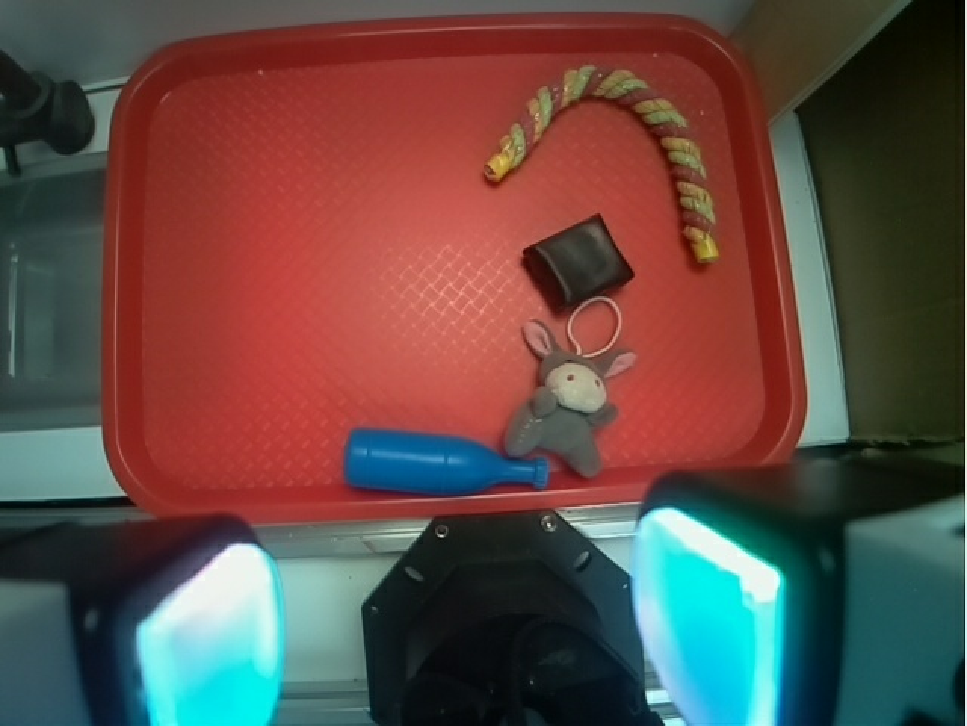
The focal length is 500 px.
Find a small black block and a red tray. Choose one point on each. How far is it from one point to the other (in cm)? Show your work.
Small black block: pixel (576, 259), depth ≈ 28.2 cm
Red tray: pixel (301, 244), depth ≈ 30.1 cm
Difference across the image ≈ 16.3 cm
Depth difference = 30.1 − 28.2 = 1.9 cm
Distance = √(difference across the image² + depth difference²) = √(16.3² + 1.9²) = 16.4 cm
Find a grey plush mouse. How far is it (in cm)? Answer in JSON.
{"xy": [567, 406], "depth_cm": 26.5}
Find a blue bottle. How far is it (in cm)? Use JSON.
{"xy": [429, 463], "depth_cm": 26.9}
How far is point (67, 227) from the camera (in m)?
0.304
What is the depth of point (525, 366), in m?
0.297
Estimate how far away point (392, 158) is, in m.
0.306
